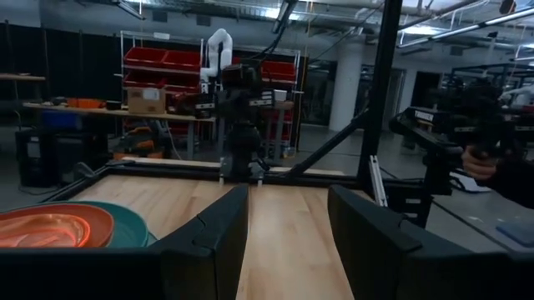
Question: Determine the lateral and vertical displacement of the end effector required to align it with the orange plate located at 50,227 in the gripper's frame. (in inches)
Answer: 12.8 in left and 6.9 in down

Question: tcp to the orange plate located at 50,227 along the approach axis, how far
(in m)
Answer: 0.227 m

